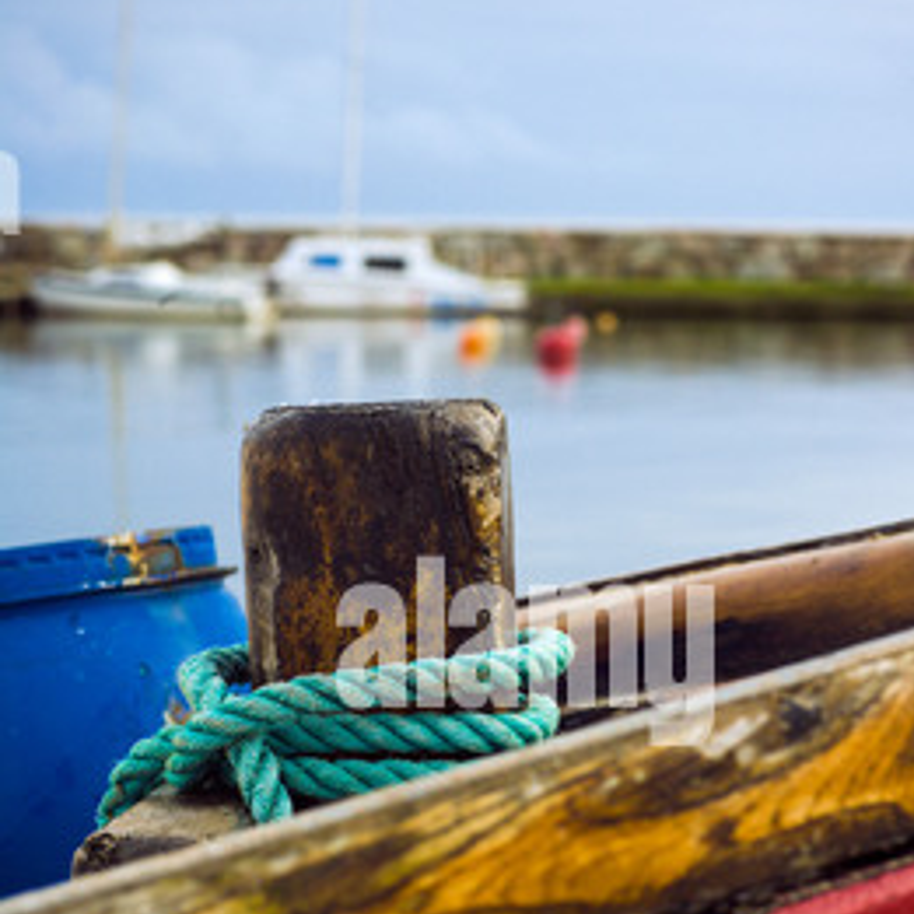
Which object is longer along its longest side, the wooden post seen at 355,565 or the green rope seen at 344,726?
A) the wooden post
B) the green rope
A)
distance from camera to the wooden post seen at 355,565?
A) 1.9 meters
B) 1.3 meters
B)
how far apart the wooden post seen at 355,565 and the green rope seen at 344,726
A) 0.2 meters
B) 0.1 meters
B)
